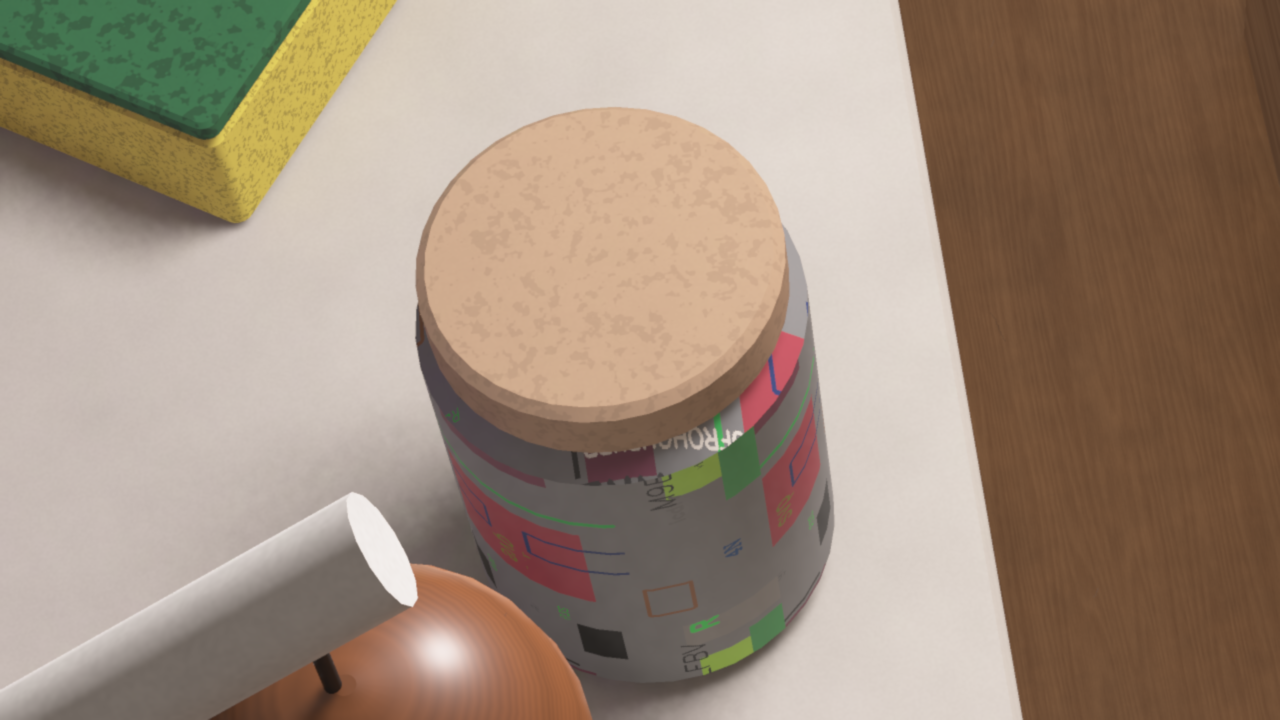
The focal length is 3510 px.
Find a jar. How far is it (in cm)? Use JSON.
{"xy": [628, 390], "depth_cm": 62.1}
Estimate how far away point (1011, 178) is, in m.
1.896
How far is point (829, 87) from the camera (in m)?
0.782
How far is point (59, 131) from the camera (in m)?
0.784
